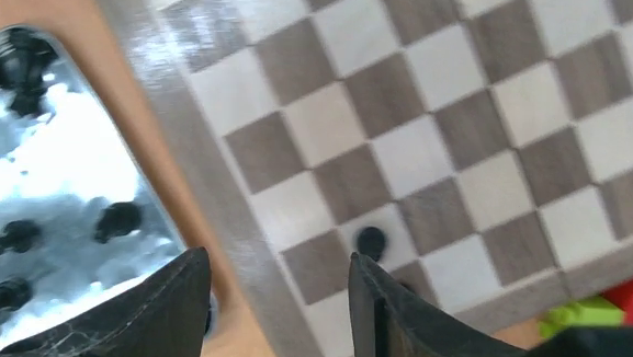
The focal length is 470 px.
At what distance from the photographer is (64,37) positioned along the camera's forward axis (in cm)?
23.4

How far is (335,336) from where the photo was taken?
232mm

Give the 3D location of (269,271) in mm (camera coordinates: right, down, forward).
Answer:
(-23, 45, 227)

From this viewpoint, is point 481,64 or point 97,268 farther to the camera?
point 97,268

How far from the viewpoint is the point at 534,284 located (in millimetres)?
227

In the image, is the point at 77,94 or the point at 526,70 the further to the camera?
the point at 77,94

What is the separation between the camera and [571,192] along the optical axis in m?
0.221

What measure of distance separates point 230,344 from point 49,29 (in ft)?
0.626

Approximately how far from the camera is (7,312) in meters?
0.249

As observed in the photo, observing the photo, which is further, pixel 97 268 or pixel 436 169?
pixel 97 268

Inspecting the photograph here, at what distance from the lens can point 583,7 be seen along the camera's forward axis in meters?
0.210

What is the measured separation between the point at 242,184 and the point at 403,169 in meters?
0.075

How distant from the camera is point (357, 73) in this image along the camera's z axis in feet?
0.699

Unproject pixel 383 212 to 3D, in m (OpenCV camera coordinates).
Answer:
(0.031, 0.016, 0.222)

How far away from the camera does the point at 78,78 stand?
23.0 centimetres

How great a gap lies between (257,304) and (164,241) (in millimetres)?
62

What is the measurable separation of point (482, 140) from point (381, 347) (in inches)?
6.01

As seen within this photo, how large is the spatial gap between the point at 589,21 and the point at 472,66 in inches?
2.08

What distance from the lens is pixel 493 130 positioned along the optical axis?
0.217m

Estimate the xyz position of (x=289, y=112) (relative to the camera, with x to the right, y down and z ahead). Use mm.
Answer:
(-13, -30, 216)

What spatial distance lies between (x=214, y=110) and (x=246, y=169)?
3.1cm
